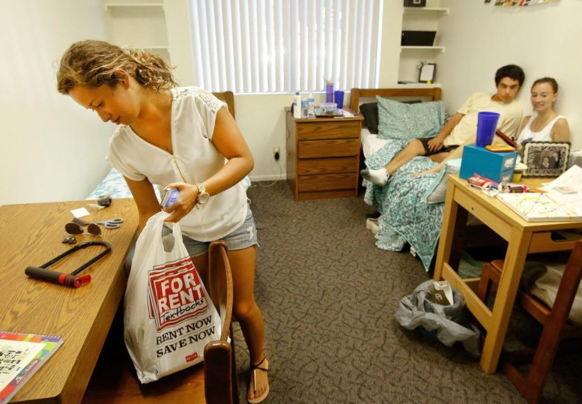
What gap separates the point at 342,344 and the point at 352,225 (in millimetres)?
1284

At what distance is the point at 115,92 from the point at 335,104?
104 inches

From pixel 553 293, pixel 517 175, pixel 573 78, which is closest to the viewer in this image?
pixel 553 293

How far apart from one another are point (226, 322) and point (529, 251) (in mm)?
1228

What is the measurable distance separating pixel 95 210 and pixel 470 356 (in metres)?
1.71

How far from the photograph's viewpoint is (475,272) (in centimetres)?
213

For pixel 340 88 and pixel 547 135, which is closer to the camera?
pixel 547 135

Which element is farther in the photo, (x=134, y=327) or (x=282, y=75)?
(x=282, y=75)

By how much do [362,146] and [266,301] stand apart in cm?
190

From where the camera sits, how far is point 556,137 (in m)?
2.33

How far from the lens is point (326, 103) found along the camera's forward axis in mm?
3517

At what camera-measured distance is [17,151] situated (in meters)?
1.61

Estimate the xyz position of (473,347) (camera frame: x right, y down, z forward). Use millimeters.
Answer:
(808, 642, 1629)

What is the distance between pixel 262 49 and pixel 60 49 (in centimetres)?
179

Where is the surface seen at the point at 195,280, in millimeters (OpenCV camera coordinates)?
(-260, 213, 992)

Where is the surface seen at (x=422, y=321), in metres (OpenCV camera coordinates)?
(0.60, 0.54, 1.68)

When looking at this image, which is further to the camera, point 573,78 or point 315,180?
point 315,180

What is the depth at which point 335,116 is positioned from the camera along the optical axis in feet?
10.5

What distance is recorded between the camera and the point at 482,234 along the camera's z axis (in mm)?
2141

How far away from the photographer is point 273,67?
357 centimetres

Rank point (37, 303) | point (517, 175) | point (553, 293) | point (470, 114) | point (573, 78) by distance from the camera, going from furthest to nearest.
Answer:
point (470, 114) > point (573, 78) > point (517, 175) > point (553, 293) > point (37, 303)

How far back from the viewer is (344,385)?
5.06 feet

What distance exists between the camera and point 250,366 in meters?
1.57
